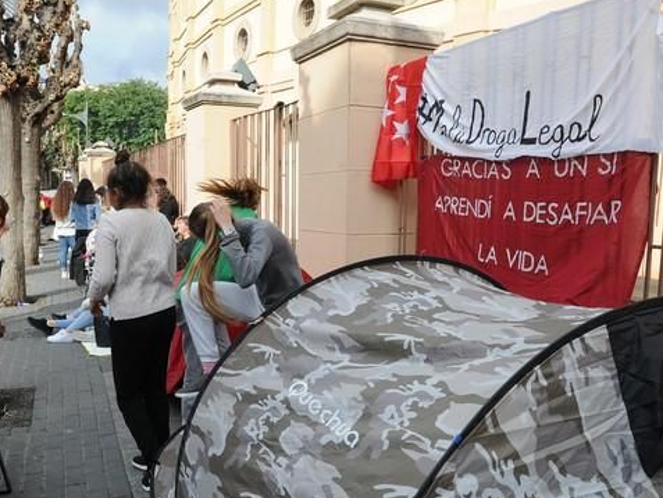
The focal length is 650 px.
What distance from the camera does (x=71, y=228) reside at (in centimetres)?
1107

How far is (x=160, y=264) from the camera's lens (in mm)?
3672

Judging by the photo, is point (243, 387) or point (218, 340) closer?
point (243, 387)

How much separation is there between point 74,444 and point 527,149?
356cm

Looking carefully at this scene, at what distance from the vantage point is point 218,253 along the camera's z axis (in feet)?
13.4

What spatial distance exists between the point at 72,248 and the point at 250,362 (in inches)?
375

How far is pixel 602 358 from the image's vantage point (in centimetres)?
173

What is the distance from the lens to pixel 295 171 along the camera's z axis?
6.54 m

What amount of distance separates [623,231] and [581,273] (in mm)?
330

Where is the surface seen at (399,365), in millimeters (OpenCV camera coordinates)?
(212, 364, 2063)

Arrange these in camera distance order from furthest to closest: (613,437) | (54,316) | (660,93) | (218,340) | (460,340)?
(54,316), (218,340), (660,93), (460,340), (613,437)

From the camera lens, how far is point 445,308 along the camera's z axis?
7.76 ft

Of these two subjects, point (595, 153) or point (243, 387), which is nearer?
point (243, 387)

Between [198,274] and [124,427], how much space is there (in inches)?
56.4

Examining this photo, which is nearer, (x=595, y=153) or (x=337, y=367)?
(x=337, y=367)

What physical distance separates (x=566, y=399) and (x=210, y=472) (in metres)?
1.28

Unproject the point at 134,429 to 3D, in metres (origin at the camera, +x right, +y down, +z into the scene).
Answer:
(-1.16, 1.06, 3.76)

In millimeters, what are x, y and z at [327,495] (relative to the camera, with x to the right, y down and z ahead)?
(-13, 702, 1853)

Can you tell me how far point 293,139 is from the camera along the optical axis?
653 centimetres

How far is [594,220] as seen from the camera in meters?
3.79

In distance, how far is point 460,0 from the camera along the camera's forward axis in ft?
54.0

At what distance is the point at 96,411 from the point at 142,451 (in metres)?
1.42

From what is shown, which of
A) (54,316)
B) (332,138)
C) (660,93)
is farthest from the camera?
(54,316)
